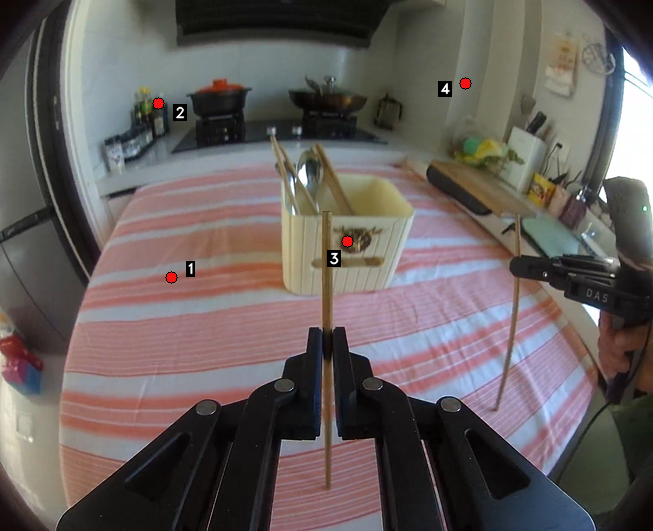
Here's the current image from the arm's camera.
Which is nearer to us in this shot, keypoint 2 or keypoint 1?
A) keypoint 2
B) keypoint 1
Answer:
B
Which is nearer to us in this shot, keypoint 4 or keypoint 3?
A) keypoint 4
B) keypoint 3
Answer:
B
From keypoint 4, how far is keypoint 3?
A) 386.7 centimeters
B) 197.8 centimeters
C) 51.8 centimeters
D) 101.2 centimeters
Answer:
D
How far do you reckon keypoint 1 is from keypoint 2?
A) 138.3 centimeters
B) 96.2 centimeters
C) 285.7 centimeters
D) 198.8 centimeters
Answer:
B
